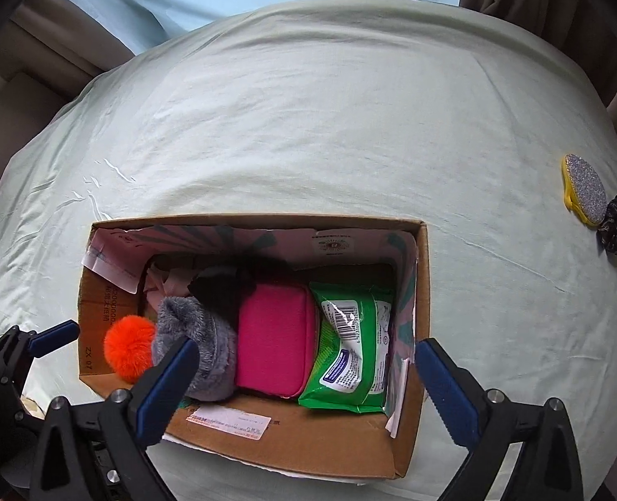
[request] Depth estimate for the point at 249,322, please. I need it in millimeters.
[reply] The point at 249,322 sits about 204 mm away.
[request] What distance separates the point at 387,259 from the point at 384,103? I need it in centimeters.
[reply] It's about 20.5 cm.
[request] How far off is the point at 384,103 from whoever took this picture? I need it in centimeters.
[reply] Estimated at 27.2 cm.
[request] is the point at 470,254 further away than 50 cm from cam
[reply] Nope.
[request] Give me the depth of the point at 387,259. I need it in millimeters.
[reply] Estimated at 203 mm.
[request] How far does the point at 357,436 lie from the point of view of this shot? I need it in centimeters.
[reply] That's 15.1 cm.
